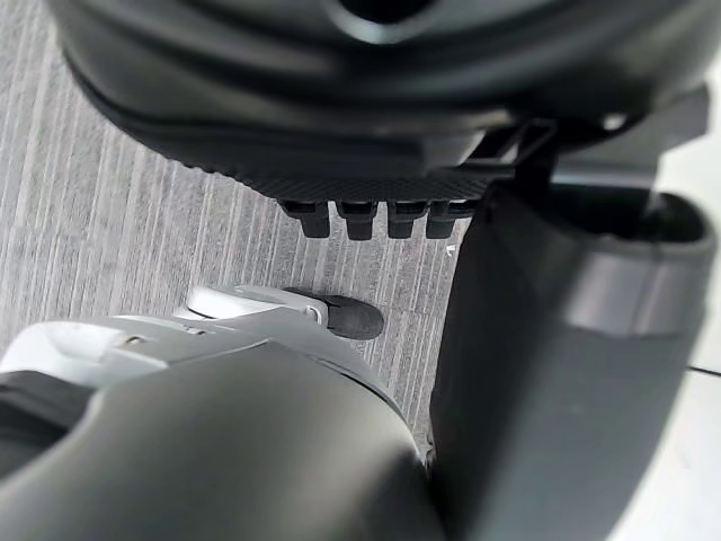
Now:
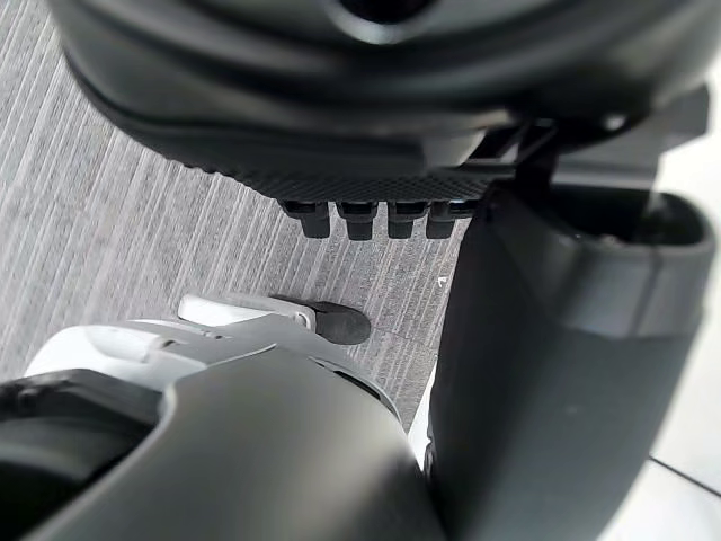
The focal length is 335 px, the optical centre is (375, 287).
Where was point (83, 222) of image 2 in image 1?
[88, 250]
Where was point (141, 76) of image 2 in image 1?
on the gripper
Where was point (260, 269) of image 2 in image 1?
[268, 269]
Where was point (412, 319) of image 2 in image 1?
[427, 293]
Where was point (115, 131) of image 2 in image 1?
[104, 154]
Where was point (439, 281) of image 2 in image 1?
[448, 250]
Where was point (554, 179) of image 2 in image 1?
on the gripper
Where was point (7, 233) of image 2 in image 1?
[17, 274]
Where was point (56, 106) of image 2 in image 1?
[42, 141]
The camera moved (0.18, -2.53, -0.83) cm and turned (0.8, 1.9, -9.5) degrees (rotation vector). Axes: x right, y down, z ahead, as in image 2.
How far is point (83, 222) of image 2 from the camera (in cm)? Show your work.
In image 1: (88, 250)
Lens distortion: small
With the camera's turn undone = (88, 250) rotated by (-0.8, -1.9, 9.5) degrees = (79, 205)
Disparity in y = 205 - 222 = -17 px
Pixels from centre = 205 - 287 = -82 px
Depth = (focal length * move down - pixels from centre * move ahead) / disparity = (335 * (-2.53) - (-82) * (-0.83)) / (-17) = (-847.55 - 68.06) / (-17) = -915.61 / (-17) = 53.9 cm
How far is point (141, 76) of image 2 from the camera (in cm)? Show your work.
In image 1: it moves with the camera, so can't triangulate
Depth by eye ≈ 4.6 cm
